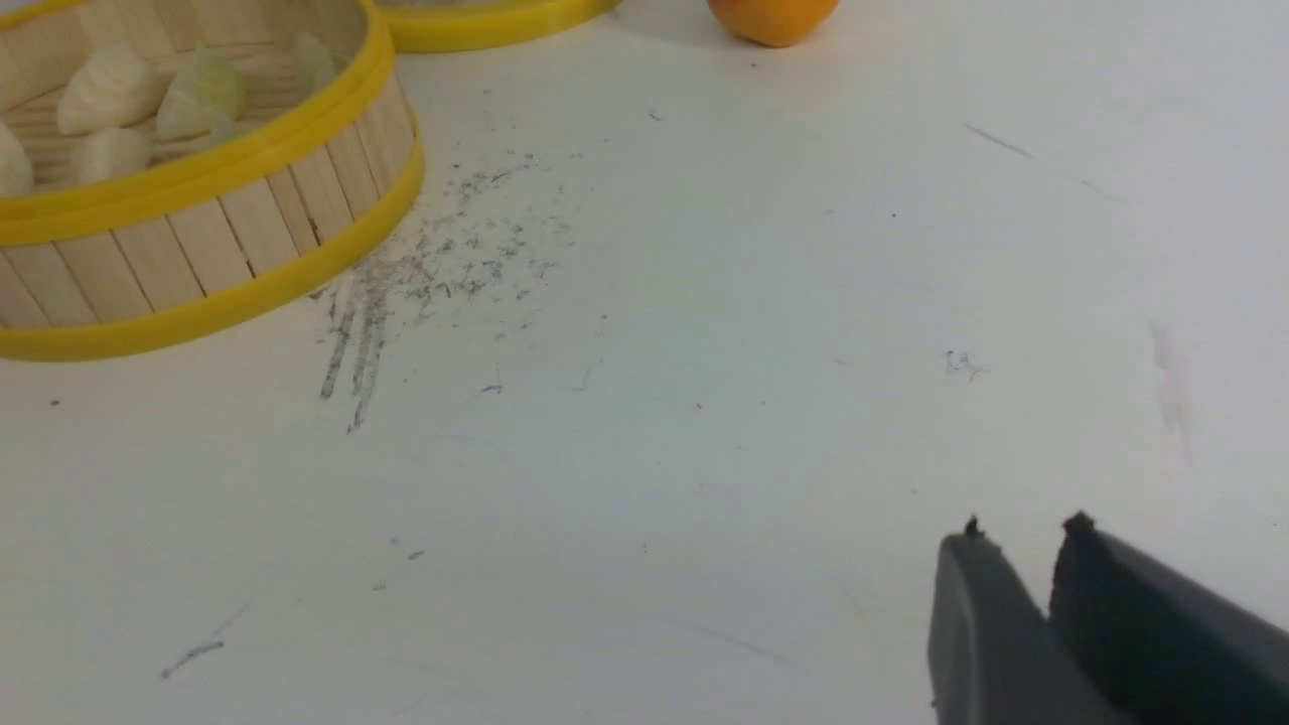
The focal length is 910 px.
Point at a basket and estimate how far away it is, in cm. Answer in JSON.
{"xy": [201, 252], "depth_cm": 33.2}
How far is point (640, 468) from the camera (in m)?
0.286
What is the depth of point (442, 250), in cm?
38.3
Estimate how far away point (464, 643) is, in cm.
24.5
